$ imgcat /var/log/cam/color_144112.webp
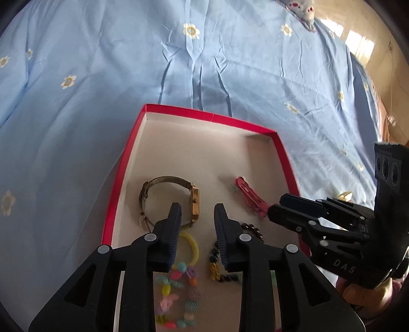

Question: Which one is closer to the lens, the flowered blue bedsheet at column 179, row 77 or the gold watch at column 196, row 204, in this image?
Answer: gold watch

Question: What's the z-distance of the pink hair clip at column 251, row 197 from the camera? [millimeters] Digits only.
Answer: 175

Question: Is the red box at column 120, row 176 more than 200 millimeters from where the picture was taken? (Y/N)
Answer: N

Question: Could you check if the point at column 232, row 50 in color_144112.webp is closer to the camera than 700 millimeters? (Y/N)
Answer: Y

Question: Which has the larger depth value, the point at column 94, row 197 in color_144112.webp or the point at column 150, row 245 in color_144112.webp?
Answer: point at column 94, row 197 in color_144112.webp

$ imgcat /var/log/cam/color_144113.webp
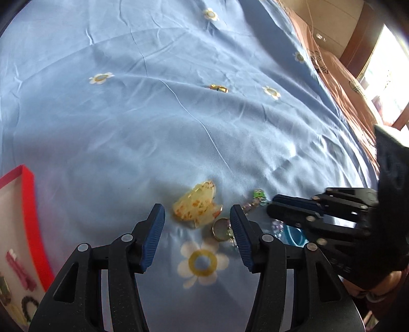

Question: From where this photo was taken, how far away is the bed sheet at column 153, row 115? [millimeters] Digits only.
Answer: 178

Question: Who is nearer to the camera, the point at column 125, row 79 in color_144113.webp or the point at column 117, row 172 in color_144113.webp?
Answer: point at column 117, row 172 in color_144113.webp

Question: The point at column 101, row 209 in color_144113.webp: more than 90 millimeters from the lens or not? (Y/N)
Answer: Y

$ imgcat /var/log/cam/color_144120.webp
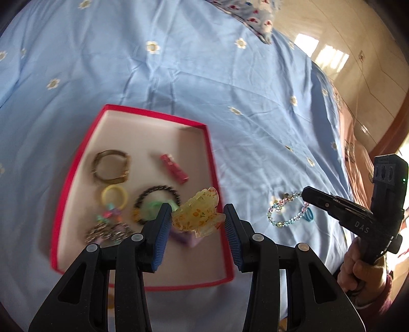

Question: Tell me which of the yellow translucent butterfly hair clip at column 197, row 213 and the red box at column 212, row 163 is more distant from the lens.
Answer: red box

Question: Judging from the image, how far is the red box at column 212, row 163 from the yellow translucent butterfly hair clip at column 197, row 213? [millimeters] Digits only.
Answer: 163

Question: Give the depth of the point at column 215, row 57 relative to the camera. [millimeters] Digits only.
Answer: 441

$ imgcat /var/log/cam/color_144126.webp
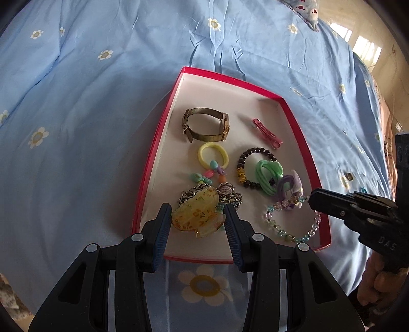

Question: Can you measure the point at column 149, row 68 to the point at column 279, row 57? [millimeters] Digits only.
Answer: 426

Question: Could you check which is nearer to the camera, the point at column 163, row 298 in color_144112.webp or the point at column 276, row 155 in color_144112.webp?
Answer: point at column 163, row 298 in color_144112.webp

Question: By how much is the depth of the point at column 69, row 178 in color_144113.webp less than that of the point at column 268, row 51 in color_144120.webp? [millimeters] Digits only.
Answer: 328

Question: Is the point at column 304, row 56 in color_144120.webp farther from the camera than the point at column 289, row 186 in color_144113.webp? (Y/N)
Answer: Y

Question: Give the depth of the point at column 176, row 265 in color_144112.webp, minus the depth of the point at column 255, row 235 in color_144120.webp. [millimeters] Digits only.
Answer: 46

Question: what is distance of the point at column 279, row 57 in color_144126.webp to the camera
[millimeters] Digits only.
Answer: 384

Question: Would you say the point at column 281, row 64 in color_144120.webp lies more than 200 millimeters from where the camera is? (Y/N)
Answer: Y

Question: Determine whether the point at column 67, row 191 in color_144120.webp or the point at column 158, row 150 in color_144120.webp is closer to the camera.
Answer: point at column 67, row 191 in color_144120.webp

